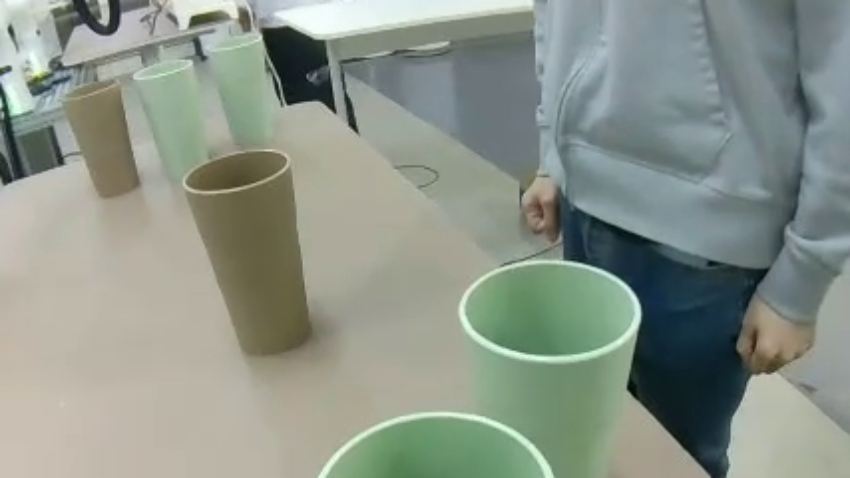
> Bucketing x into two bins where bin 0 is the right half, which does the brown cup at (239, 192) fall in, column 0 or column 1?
Column 1.
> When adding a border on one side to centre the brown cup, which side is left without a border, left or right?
Right.
